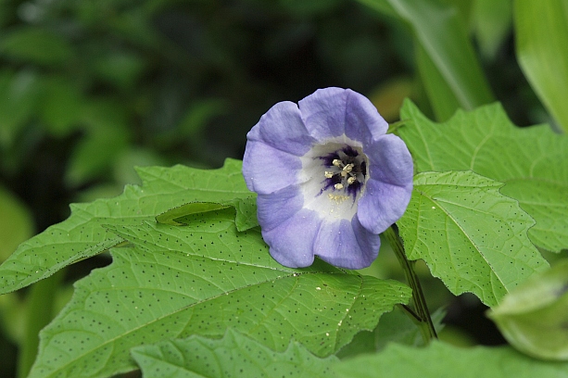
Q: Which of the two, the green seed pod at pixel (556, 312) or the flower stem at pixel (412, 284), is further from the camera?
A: flower stem
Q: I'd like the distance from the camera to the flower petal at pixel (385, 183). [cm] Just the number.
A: 21.2
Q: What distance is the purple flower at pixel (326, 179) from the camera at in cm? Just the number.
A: 23.3
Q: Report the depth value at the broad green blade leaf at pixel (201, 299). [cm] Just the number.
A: 20.3
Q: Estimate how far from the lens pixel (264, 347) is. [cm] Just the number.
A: 19.6
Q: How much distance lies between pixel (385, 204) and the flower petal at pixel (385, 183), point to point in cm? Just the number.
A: 0.5
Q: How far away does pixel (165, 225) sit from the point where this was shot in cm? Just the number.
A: 21.6
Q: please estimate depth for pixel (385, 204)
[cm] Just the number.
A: 20.9
